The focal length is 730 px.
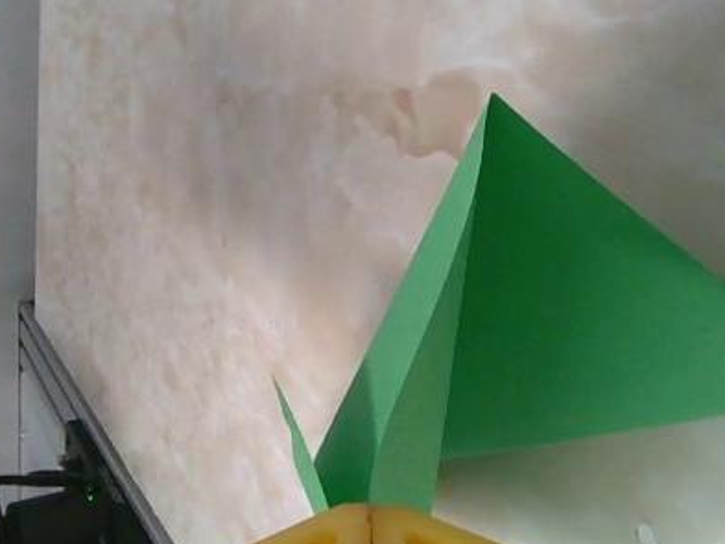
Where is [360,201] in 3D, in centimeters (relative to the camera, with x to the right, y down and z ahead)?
(-0.1, -2.4, 25.4)

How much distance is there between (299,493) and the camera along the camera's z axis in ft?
0.99

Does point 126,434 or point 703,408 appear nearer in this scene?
point 703,408

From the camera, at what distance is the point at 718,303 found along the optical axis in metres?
0.14

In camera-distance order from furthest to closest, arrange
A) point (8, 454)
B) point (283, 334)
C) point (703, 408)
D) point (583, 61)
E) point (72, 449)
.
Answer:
point (8, 454) > point (72, 449) > point (283, 334) > point (583, 61) > point (703, 408)

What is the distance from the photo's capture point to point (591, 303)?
146mm

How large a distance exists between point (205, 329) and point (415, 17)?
20.5cm

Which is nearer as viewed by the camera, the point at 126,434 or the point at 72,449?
the point at 126,434

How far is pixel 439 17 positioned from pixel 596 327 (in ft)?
0.37

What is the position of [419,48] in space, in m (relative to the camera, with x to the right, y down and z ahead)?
(0.018, -0.069, 0.224)

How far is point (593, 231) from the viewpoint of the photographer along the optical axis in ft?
0.45

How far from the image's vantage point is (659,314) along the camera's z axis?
143 millimetres

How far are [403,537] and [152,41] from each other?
1.240ft

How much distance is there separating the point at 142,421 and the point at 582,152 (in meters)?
0.36

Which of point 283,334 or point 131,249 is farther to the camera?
point 131,249

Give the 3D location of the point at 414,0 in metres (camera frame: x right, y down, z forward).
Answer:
(0.016, -0.084, 0.224)

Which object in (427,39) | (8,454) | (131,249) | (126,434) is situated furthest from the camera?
(8,454)

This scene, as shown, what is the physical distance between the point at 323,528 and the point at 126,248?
1.332 ft

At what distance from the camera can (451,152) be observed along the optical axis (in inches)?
8.50

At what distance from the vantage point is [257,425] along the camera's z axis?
0.33 m

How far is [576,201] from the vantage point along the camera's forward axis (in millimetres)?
135

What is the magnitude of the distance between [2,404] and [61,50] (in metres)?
0.40

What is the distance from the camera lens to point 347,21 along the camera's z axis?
253 millimetres
